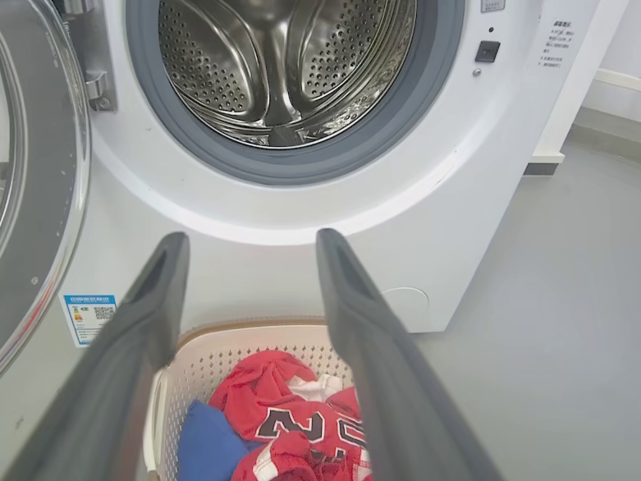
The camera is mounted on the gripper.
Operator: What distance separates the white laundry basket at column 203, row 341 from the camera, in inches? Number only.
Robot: 19.9
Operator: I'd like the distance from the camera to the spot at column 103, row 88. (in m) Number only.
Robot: 0.371
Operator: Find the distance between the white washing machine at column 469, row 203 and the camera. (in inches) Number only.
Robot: 21.5
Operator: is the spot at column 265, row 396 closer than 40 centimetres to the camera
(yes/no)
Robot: no
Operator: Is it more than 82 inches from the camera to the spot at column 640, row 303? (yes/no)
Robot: no
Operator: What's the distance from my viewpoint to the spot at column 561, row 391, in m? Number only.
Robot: 0.699
